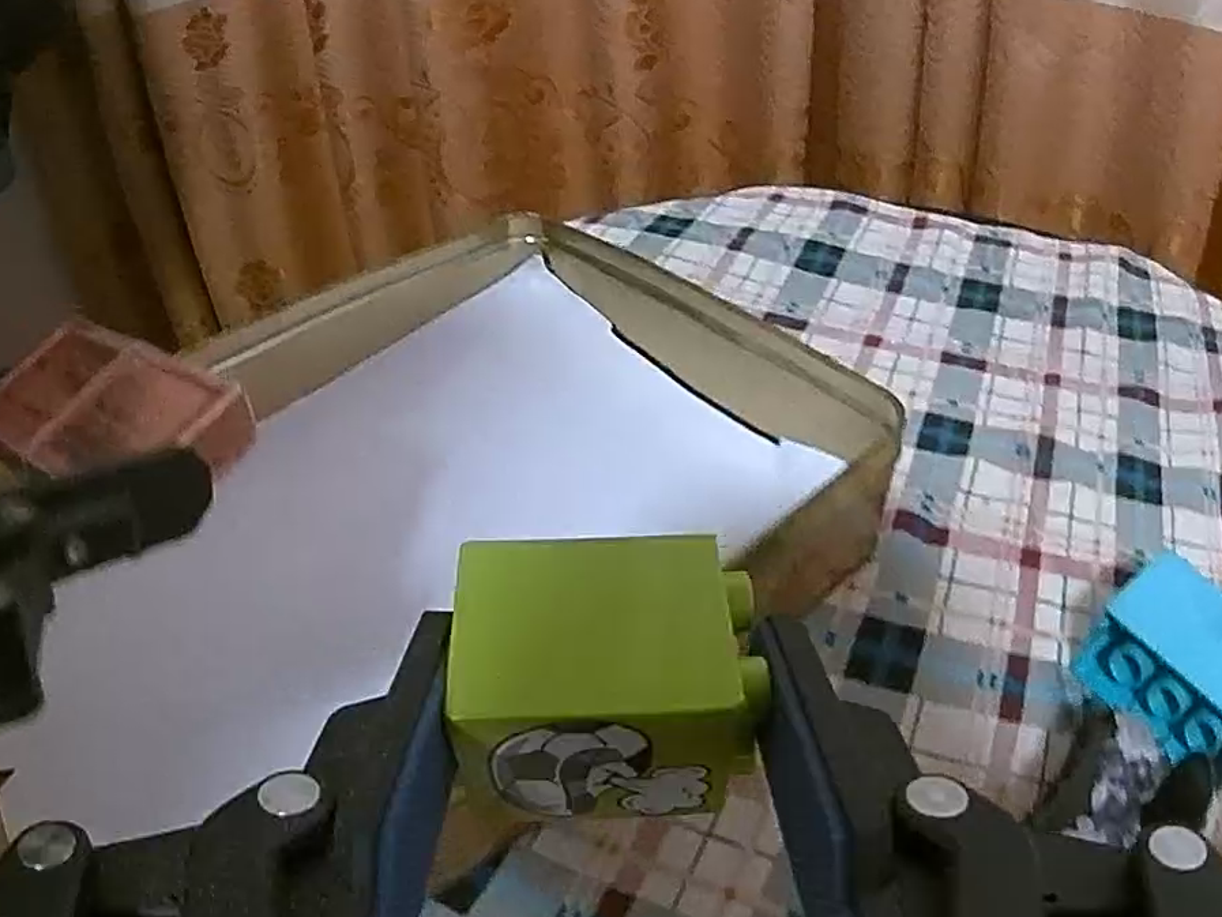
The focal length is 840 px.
Edge to edge, the lime green toy block at x=598, y=681 spans 4 cm.
Seen from the camera, the pink case at x=91, y=398 lies at a depth of 16 cm.
In this image, the depth of the lime green toy block at x=598, y=681 is roughly 10 cm.
